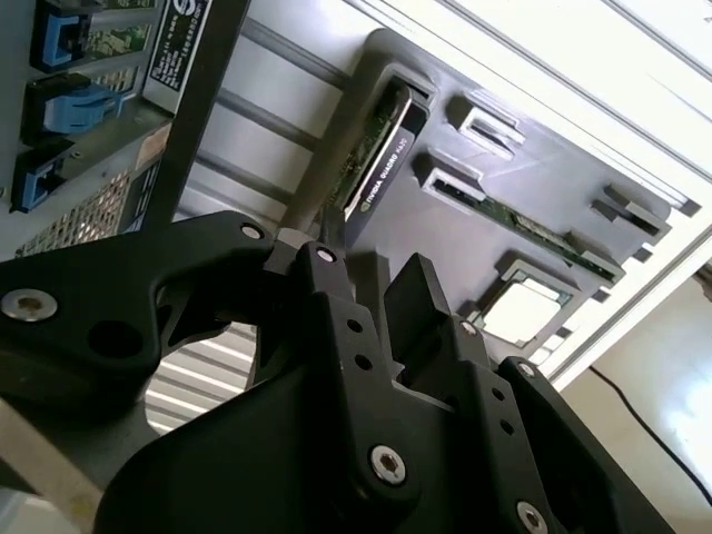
[request] how far away is the surface at (x=195, y=387) from the camera in this shot
Answer in centimeters.
[reply] 37.1 cm
[request] Which object, the surface at (x=632, y=259) or the surface at (x=29, y=290), has more distance to the camera?
[reply] The surface at (x=632, y=259)
[request] what's the real distance the surface at (x=29, y=290) to the surface at (x=308, y=39)
Answer in centimeters.
[reply] 20.9 cm
[request] Can you see whether the surface at (x=308, y=39) or the surface at (x=675, y=474) is farther from the camera?
[reply] The surface at (x=675, y=474)
[request] Distance of the surface at (x=587, y=214) from camera < 70 cm? Return a boolean.
[reply] True
[request] How far into the scene is the surface at (x=218, y=188), counting from the camera (centimeters)?
[reply] 27.5 cm
